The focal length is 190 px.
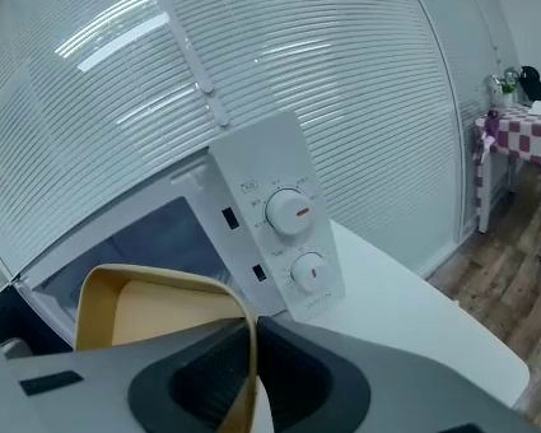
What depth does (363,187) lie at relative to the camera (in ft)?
2.12

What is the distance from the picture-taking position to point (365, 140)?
23.68 inches

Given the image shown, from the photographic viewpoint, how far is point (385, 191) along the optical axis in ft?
2.20

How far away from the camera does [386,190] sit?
67.2 cm

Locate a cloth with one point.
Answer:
[535, 139]

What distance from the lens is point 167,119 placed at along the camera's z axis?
0.45 metres

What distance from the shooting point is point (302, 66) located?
0.49m

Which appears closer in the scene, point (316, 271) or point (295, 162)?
point (295, 162)

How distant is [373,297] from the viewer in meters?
0.25

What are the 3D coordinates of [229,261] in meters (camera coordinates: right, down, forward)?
(-0.047, 0.053, 0.215)

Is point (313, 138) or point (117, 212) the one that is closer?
point (117, 212)

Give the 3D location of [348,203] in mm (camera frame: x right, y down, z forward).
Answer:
(269, -47, 646)

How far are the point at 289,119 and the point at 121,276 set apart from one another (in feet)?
0.66

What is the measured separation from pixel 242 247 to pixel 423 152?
2.860 ft

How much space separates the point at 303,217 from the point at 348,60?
0.66m

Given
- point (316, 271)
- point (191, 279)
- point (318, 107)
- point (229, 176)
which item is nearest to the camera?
point (191, 279)

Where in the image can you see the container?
(152, 313)

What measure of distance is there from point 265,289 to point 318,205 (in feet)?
0.43

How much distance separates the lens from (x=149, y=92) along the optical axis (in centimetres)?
41.3
